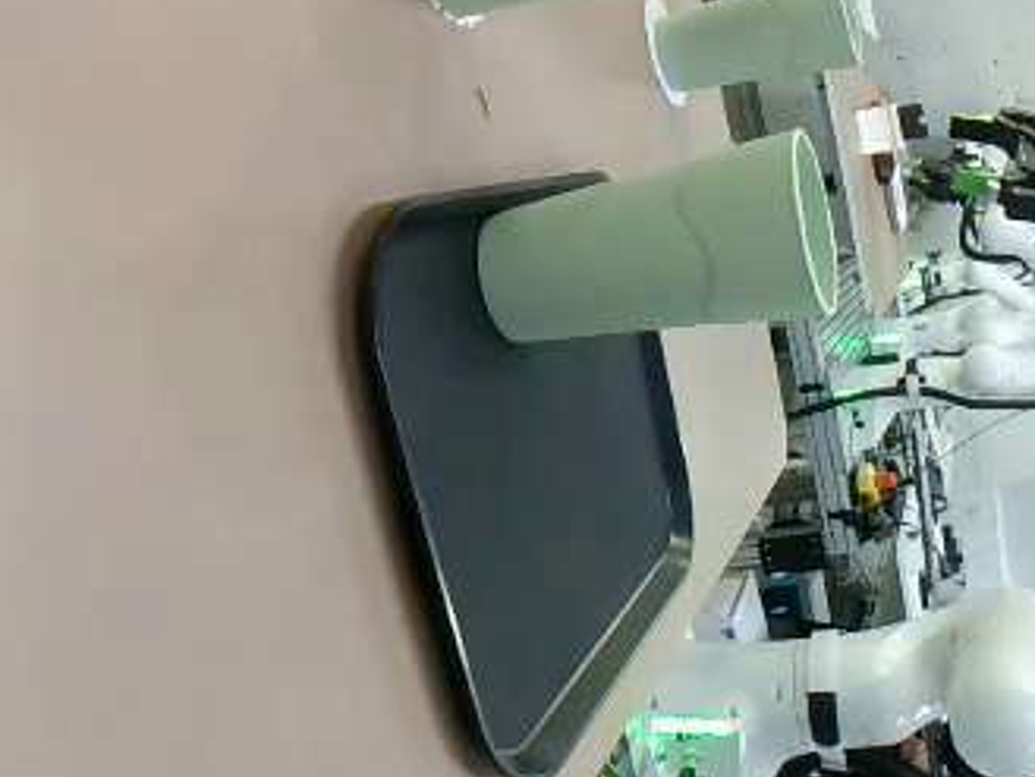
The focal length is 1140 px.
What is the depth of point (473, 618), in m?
0.483
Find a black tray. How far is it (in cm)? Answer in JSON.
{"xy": [539, 467], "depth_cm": 56.9}
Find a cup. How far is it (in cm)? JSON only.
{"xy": [718, 234], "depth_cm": 48.4}
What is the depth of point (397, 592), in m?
0.433
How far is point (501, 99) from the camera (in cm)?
58.5
